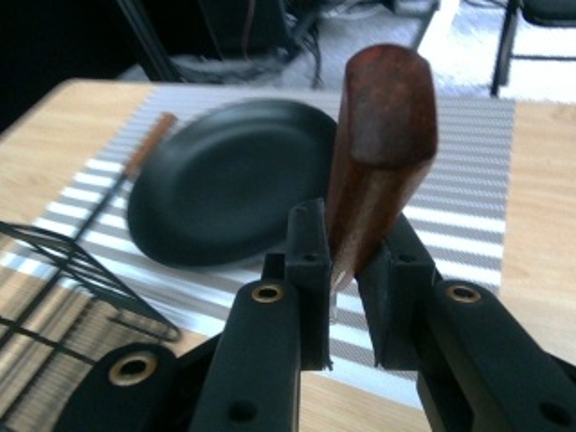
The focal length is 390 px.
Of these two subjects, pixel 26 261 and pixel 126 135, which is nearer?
pixel 26 261

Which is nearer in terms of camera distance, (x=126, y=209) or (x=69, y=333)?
(x=69, y=333)

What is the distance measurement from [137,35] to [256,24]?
0.433 m

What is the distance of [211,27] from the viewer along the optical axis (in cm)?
155.3

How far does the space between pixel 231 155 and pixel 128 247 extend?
0.132 meters

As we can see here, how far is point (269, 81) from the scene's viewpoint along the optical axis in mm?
1506

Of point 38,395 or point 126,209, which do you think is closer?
point 38,395

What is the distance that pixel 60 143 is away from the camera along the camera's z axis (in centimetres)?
52.7

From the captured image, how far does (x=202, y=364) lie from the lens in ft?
0.216

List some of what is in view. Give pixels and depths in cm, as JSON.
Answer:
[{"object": "plate", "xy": [229, 184], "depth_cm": 37.7}]

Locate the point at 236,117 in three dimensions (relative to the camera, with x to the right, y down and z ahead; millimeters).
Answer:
(-54, -104, 418)

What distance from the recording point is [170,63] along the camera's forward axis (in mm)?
1491

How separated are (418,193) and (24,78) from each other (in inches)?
49.09

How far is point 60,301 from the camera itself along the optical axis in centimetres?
35.1

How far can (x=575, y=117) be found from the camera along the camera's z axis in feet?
1.086

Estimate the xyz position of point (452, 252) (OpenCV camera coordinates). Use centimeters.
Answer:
(12.2, 2.7, 28.3)

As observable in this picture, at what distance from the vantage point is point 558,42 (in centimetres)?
127.7

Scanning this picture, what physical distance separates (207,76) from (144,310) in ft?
4.875
